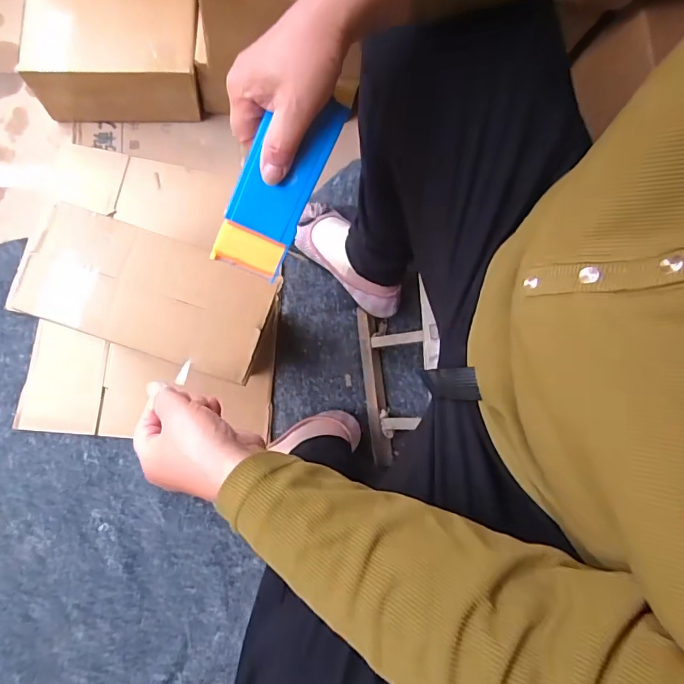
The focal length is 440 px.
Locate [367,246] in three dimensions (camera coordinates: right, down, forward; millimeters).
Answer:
(30, -135, 599)

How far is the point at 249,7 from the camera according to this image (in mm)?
525

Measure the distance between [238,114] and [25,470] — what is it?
2.115ft

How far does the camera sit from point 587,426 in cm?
23.1

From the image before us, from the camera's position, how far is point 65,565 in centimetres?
64.5

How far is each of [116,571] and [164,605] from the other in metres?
0.09

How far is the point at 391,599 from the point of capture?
0.27 metres

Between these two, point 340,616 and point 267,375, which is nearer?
point 340,616

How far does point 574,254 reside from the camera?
9.93 inches

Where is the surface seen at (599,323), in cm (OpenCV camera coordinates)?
(12.0, -1.2, 23.1)

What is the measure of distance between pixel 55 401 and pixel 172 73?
54.2cm

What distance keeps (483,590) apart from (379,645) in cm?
6.5

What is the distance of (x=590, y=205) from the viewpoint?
25.3 centimetres

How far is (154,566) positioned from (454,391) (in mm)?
560

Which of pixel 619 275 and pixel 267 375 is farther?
pixel 267 375

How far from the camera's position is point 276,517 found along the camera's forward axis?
29.2cm

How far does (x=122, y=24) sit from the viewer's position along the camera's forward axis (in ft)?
2.11

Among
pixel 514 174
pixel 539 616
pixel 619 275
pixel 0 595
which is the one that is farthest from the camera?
pixel 0 595

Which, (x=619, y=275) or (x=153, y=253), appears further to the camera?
(x=153, y=253)

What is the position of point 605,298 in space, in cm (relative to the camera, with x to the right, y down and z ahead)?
(12.4, -2.4, 23.2)

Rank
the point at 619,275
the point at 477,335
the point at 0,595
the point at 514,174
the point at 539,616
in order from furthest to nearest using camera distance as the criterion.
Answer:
the point at 0,595 → the point at 514,174 → the point at 477,335 → the point at 539,616 → the point at 619,275

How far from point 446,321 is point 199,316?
0.25 meters

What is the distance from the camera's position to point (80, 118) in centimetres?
67.8
